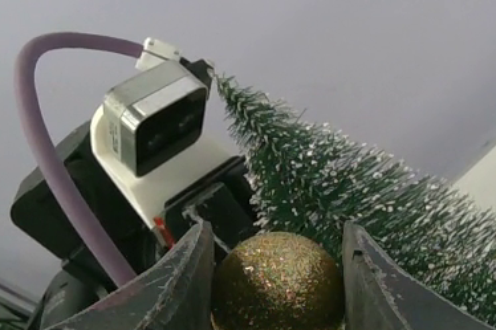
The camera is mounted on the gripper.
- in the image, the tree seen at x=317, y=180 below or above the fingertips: Above.
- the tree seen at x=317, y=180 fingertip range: 4.4 centimetres.
